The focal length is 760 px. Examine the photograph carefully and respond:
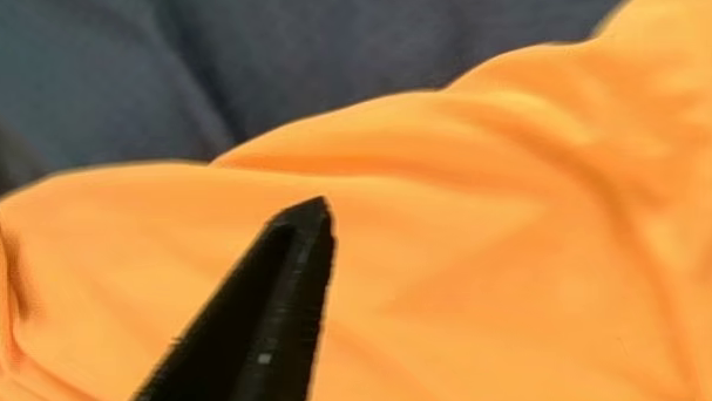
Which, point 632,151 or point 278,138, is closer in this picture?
point 632,151

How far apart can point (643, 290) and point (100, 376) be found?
0.209 m

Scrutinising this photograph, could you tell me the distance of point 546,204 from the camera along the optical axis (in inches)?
7.90

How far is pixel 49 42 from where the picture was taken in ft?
1.045

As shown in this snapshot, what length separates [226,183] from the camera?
261mm

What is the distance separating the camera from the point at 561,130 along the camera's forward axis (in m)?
0.199

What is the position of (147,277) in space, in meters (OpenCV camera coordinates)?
(-0.072, 0.027, 0.279)

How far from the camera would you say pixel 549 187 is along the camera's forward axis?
0.662ft

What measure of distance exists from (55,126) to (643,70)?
0.231 meters

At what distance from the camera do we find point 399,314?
0.739 ft

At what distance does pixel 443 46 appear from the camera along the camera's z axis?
0.233 metres

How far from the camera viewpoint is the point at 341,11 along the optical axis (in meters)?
0.250

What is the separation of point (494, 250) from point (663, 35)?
0.071 m

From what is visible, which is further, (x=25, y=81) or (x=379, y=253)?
(x=25, y=81)

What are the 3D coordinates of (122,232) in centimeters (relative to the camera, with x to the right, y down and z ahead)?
(-8.2, 1.2, 28.9)

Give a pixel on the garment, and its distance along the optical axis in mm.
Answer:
(481, 358), 215 mm

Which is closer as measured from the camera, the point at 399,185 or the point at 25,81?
the point at 399,185

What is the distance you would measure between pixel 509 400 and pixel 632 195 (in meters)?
0.069
